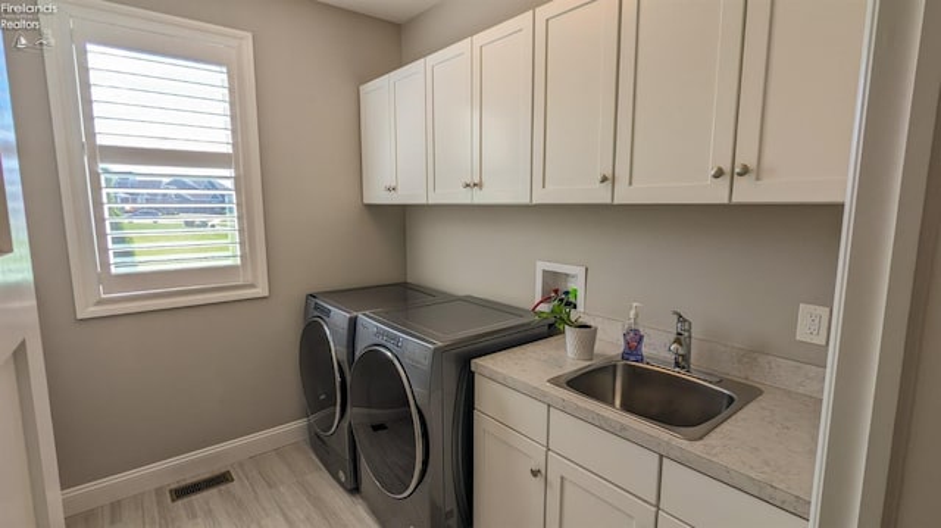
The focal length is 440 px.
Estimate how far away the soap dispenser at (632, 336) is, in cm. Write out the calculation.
Endpoints: (634, 302), (634, 362)
Actual span ≈ 21.7 cm
Apparent span = 362 − 302 = 60 px
Depth = focal length × actual span ÷ apparent span = 440 × 21.7 ÷ 60 = 159.1 cm
